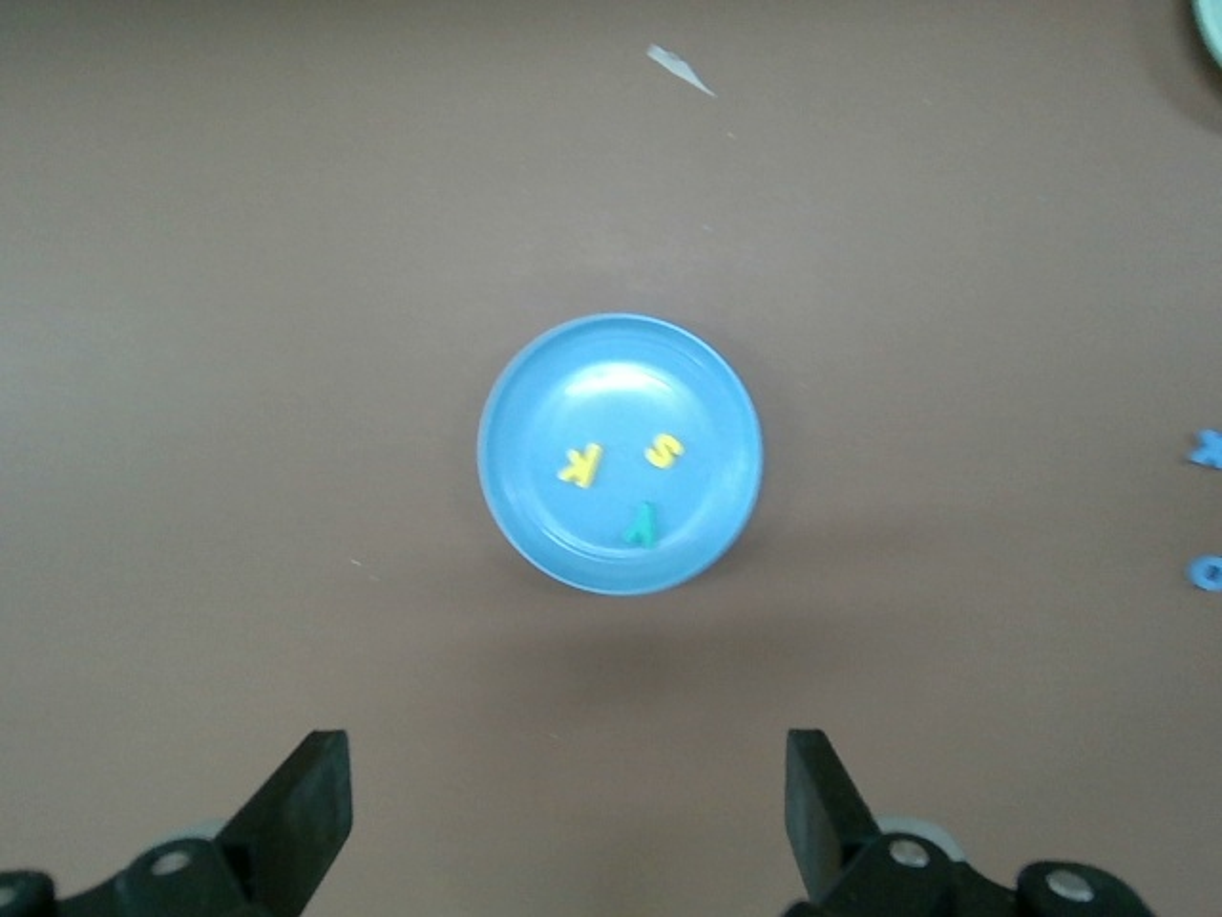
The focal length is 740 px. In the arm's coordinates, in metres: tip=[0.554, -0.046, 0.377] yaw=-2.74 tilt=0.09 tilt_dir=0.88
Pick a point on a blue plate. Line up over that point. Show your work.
Blue plate: pixel (526, 392)
Spot straight below the gripper: (643, 486)
Error right in the image ≈ -0.083 m
Error up in the image ≈ 0.069 m
Image right, in the arm's axes = (cos(yaw), sin(yaw)) = (cos(-2.74), sin(-2.74)) = (-0.920, -0.391)
Image up, in the arm's axes = (-sin(yaw), cos(yaw)) = (0.391, -0.920)
Move = error right × image right + error up × image up = -0.083 × (-0.920, -0.391) + 0.069 × (0.391, -0.920) = (0.103, -0.031) m
Target = tip + move = (0.554, -0.046) + (0.103, -0.031) = (0.657, -0.077) m
Length of the move = √(0.103² + (-0.031)²) = 0.108 m
Lined up already (within 0.02 m)? 0.108 ≥ 0.02, so no
